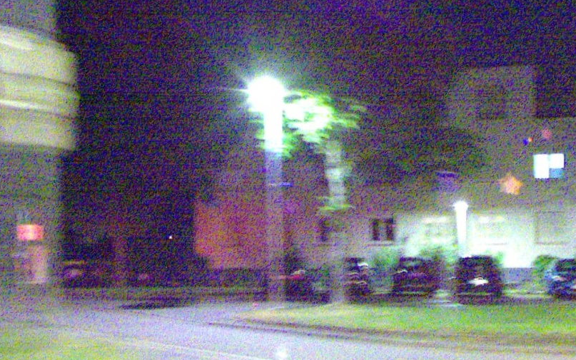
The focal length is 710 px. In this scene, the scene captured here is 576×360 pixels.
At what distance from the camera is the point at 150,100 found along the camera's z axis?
2918 cm

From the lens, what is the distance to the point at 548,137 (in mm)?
36637

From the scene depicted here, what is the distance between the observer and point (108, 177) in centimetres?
3085

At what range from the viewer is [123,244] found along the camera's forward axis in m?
32.9

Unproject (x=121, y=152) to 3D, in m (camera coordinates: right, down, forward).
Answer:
(-7.30, -1.12, 30.89)

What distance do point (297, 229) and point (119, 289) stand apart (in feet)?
36.8

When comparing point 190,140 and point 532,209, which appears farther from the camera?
point 532,209

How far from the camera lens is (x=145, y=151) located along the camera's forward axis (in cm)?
2934

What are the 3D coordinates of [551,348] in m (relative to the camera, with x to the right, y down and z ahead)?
(4.56, 2.83, 12.30)

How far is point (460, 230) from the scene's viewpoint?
37046mm

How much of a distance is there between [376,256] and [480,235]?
5.69 metres

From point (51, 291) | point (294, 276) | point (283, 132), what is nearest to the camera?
point (283, 132)

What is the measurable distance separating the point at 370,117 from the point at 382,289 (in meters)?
14.3

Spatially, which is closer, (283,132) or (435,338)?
(435,338)

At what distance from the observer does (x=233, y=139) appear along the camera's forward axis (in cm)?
3362

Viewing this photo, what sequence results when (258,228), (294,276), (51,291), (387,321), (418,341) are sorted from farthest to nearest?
(258,228) > (51,291) > (294,276) > (387,321) > (418,341)

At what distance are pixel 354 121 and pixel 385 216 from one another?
19.8 meters

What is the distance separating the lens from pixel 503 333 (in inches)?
517

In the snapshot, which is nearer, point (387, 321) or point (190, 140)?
point (387, 321)

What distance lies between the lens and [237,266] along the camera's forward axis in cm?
3915

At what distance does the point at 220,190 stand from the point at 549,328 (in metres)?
27.9

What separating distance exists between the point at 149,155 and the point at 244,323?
42.1ft

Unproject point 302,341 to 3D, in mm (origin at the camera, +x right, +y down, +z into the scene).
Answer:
(294, 3183, 14281)
